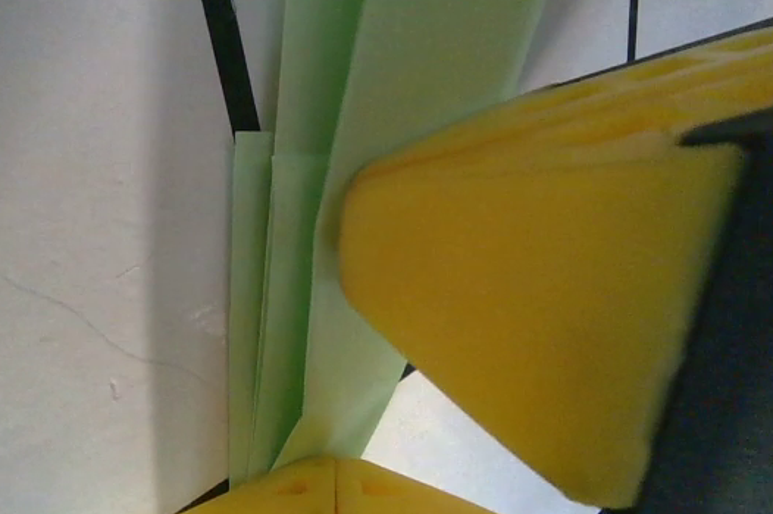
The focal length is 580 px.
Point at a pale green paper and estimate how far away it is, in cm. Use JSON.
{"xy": [254, 146], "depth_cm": 7.2}
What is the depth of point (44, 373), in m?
0.062
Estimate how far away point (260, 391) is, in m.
0.080
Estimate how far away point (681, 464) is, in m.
0.049
